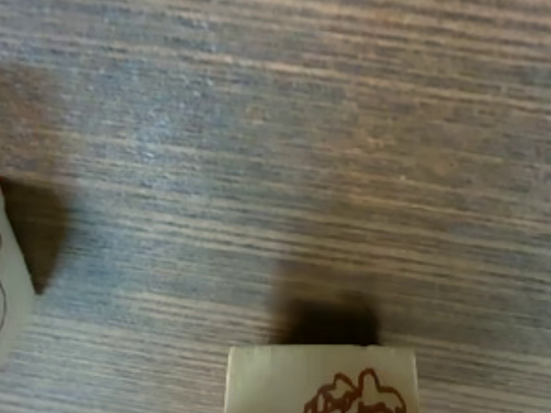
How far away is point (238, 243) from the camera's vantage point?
0.320 ft

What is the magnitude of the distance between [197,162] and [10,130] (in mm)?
28

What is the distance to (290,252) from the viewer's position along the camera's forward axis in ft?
0.317

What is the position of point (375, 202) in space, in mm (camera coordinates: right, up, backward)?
(15, 0, -87)

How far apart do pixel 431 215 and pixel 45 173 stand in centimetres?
5.9

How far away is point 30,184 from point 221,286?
0.113ft

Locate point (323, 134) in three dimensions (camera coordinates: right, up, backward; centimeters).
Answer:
(0.7, 1.0, -8.1)

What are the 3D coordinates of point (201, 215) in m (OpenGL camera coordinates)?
(-0.011, -0.002, -0.095)

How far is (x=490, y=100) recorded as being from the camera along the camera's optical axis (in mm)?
73

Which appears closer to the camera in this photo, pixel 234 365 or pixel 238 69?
pixel 238 69

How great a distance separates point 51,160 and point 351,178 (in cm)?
4.5

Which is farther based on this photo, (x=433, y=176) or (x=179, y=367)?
(x=179, y=367)

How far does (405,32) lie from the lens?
70mm

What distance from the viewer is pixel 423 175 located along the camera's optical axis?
8.2 centimetres

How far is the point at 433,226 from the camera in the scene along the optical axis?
87 millimetres

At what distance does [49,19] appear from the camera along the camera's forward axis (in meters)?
0.078

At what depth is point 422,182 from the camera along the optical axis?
83 mm

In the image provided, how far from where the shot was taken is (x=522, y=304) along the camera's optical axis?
0.309 feet

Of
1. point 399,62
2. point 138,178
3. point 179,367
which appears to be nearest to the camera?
point 399,62

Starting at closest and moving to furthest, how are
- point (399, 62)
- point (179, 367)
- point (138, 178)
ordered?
point (399, 62) → point (138, 178) → point (179, 367)

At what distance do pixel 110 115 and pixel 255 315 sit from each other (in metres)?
0.044
